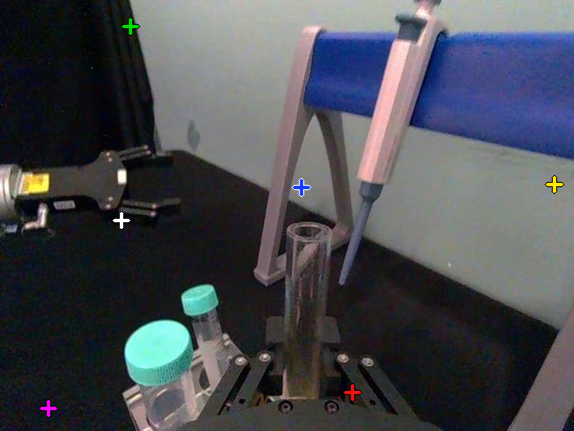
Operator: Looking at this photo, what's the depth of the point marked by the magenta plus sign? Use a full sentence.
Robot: As far as I can tell, the point marked by the magenta plus sign is 28.3 cm from the camera.
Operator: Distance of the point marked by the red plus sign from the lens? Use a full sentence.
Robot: Measured from the camera, the point marked by the red plus sign is 12.3 cm away.
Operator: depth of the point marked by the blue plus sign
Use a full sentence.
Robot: The estimated depth of the point marked by the blue plus sign from the camera is 59.5 cm.
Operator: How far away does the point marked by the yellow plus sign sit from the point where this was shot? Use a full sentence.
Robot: Relative to the camera, the point marked by the yellow plus sign sits at a depth of 32.1 cm.
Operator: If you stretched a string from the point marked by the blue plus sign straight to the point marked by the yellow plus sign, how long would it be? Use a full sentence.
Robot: The Euclidean distance from the point marked by the blue plus sign to the point marked by the yellow plus sign measures 35.2 cm.
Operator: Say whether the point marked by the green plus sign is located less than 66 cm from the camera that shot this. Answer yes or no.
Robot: No
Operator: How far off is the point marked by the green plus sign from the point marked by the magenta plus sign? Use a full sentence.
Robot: The point marked by the magenta plus sign and the point marked by the green plus sign sit about 86.0 cm from each other.
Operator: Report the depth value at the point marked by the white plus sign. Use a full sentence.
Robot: The point marked by the white plus sign appears at a camera distance of 35.6 cm.
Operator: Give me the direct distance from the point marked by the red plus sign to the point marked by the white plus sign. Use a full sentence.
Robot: The segment joining the point marked by the red plus sign and the point marked by the white plus sign has a length of 30.5 cm.
